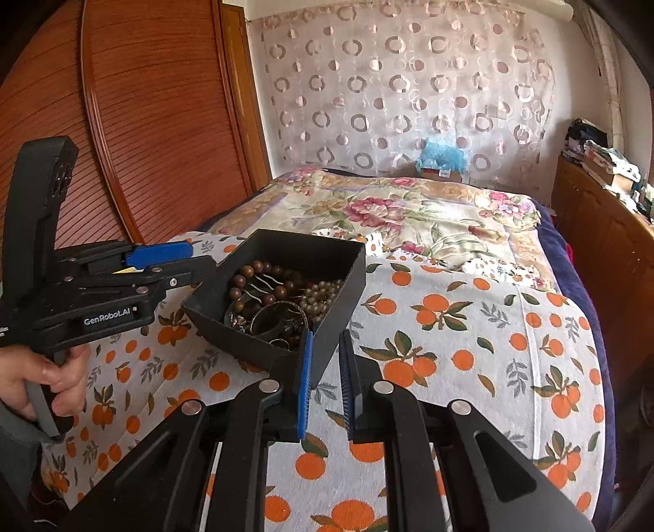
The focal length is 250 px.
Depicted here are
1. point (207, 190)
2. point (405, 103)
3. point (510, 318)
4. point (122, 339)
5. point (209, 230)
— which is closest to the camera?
point (510, 318)

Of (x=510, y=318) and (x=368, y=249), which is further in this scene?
(x=368, y=249)

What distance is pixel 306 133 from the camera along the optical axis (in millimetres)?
1887

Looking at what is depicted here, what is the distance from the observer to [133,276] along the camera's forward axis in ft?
0.361

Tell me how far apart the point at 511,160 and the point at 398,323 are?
192.3 cm

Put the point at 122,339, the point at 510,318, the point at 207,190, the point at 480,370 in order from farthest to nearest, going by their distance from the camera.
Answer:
the point at 207,190 > the point at 122,339 > the point at 510,318 > the point at 480,370

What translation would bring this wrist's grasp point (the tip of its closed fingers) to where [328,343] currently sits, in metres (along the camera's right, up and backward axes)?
(0.001, -0.015, -0.060)

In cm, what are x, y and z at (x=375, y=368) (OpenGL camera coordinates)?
(2.0, -3.6, -9.4)

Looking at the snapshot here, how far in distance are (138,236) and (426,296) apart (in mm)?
955

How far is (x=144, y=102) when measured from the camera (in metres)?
0.576

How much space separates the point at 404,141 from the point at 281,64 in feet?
3.989

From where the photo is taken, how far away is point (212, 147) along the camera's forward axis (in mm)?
981

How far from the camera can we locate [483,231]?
815 millimetres

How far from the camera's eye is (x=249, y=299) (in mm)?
253

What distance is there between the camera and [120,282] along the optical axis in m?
0.104

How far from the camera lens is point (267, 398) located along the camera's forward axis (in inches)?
2.82

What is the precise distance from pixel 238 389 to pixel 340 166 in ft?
6.806

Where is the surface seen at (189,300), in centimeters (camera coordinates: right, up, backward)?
(-12.2, -2.2, -20.2)

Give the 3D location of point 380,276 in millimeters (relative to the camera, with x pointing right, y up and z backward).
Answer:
(61, -1, -277)

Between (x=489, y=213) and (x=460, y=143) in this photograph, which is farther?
(x=460, y=143)

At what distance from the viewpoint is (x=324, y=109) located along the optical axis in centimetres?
169.4

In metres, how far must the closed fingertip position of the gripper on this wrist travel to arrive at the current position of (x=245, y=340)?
0.073

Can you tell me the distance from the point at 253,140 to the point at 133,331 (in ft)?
6.907

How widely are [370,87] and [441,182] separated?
1.021 meters

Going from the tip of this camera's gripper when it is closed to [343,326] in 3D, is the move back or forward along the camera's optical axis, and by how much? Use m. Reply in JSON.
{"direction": "forward", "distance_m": 0.091}

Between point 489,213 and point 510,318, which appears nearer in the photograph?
point 510,318

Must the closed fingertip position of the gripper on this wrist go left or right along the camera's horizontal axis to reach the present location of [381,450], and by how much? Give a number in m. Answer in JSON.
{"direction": "right", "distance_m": 0.038}
